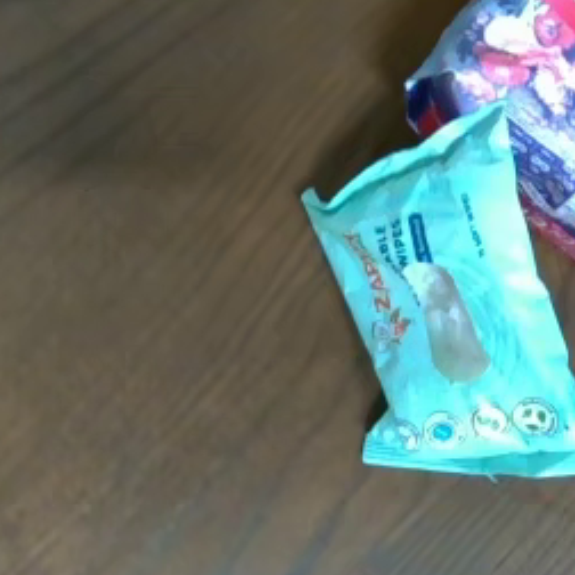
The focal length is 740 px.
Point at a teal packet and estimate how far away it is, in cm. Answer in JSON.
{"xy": [423, 229], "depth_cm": 25.0}
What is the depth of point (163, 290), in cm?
29.8
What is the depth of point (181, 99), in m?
0.309
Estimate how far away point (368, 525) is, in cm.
27.8
